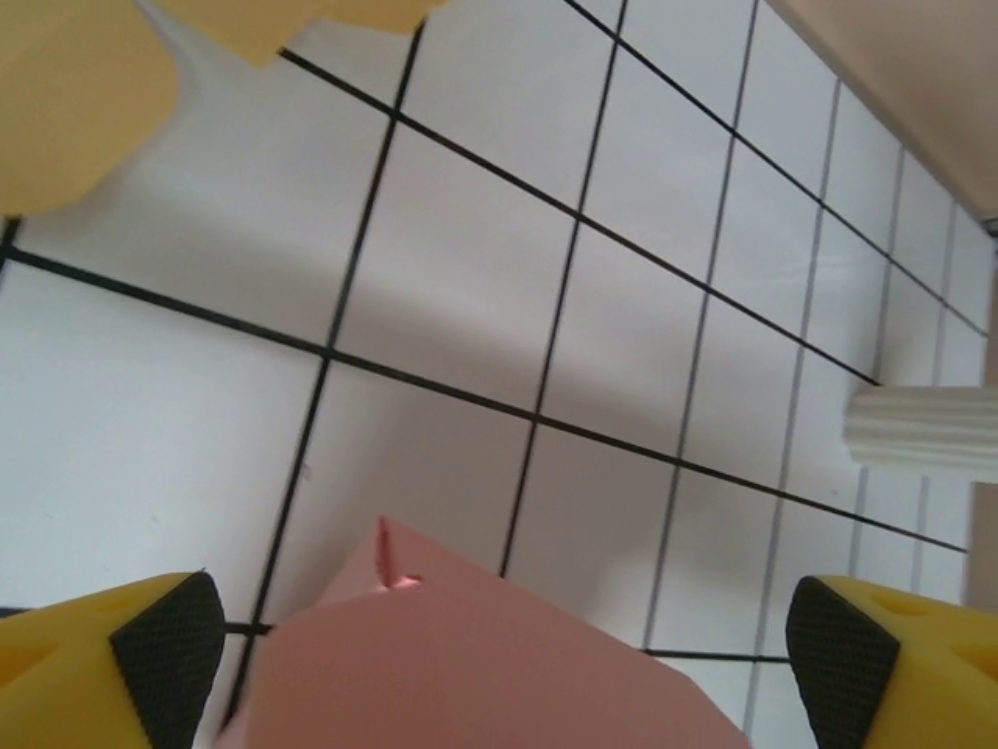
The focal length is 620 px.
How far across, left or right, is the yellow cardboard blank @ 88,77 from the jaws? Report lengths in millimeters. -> 125 millimeters left
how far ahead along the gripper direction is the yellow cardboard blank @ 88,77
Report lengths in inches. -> around 5.4 inches
